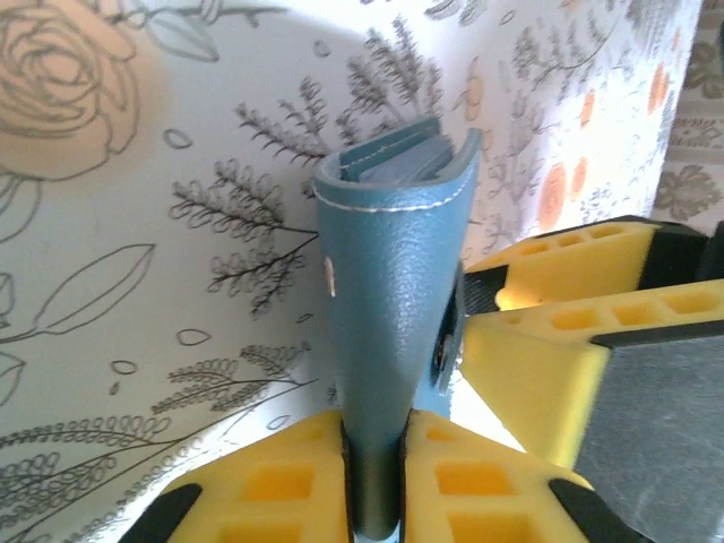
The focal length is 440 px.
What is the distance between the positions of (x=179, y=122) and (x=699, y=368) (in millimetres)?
104

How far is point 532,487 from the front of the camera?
61 mm

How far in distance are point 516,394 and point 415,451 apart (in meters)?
0.042

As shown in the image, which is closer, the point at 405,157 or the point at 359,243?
the point at 359,243

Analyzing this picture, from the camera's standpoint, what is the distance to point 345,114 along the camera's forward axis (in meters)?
0.102

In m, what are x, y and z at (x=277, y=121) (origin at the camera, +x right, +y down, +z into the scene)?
(-0.018, -0.030, 0.088)

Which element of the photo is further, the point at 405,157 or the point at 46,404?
the point at 405,157

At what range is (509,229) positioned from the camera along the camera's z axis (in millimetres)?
194

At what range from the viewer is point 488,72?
0.147 m

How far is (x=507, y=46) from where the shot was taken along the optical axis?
0.499 feet

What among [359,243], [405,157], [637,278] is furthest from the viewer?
[637,278]

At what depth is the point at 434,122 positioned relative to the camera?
12.5 centimetres

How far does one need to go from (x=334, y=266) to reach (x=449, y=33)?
0.094 metres

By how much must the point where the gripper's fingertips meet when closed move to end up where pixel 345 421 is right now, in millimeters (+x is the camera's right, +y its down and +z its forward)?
(-5, -8, -15)

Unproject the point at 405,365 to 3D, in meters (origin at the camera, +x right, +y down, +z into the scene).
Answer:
(0.006, 0.015, 0.071)

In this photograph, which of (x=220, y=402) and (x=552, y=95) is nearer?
(x=220, y=402)

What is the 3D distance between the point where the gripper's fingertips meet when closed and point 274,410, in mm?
28

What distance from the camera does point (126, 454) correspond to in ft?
0.265

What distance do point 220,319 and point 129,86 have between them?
0.045 meters

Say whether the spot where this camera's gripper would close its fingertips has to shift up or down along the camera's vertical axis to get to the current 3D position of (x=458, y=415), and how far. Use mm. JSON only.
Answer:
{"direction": "down", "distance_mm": 31}

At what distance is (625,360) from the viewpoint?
0.281 feet

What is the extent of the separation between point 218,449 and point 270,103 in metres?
0.075

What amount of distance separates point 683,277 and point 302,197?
12.3 centimetres

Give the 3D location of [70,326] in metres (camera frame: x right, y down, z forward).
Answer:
(-0.046, 0.008, 0.068)

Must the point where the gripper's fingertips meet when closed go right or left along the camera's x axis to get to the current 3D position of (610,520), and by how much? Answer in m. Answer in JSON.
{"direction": "right", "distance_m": 0.028}

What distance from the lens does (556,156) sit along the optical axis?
0.706 ft

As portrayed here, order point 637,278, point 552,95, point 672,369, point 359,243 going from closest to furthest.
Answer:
point 359,243 < point 672,369 < point 637,278 < point 552,95
